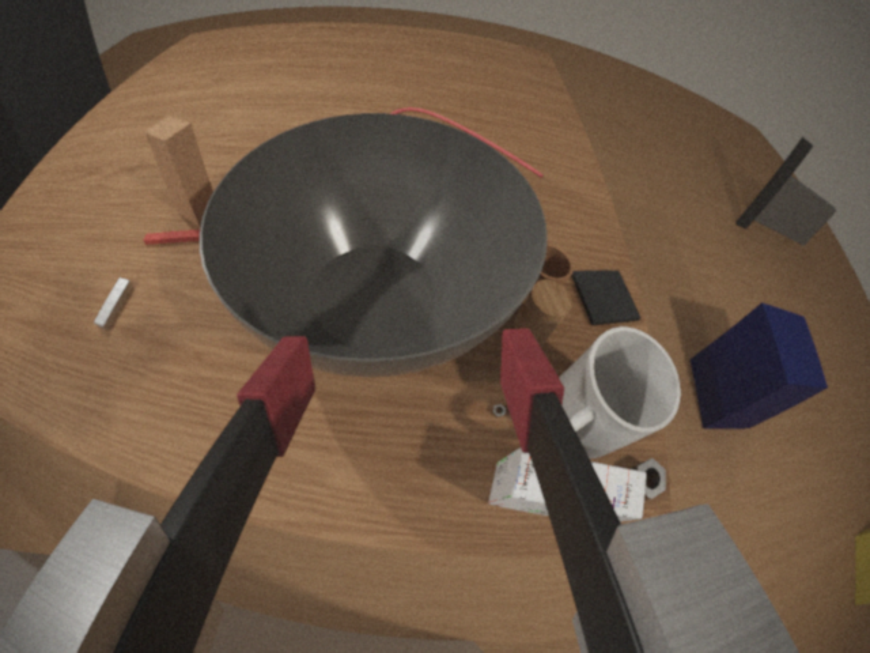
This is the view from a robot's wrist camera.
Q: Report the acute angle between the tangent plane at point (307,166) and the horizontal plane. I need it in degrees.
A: 69°
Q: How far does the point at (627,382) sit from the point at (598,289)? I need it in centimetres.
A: 12.1 cm
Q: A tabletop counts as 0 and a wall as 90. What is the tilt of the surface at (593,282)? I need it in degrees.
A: 0°
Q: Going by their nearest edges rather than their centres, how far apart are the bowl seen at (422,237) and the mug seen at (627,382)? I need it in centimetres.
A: 6.3 cm
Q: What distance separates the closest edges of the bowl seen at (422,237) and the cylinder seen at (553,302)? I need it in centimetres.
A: 3.0 cm
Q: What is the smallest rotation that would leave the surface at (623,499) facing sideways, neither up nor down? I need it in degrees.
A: 90°
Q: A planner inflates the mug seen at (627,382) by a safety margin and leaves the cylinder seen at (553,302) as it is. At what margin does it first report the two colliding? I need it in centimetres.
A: 3.7 cm
